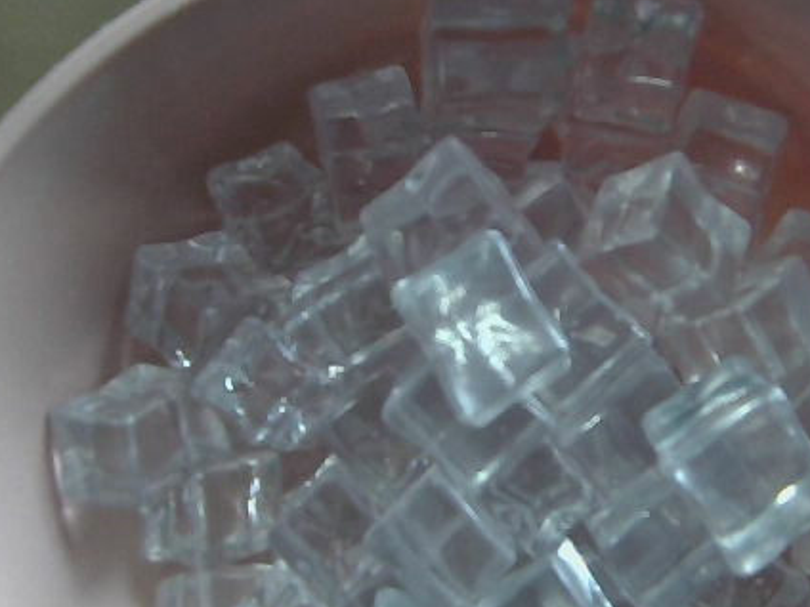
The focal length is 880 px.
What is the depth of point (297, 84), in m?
0.17
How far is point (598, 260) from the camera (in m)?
0.16
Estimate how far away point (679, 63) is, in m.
0.15
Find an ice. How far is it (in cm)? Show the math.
Position in the image: (480, 325)
Edges: (438, 259), (520, 393)
Size in the image = √((520 - 438)² + (393 - 259)²) = 157 px
Actual size ≈ 2.8 cm
Depth = focal length · actual size / size in the image = 880 · 2.8 / 157 = 15.7 cm
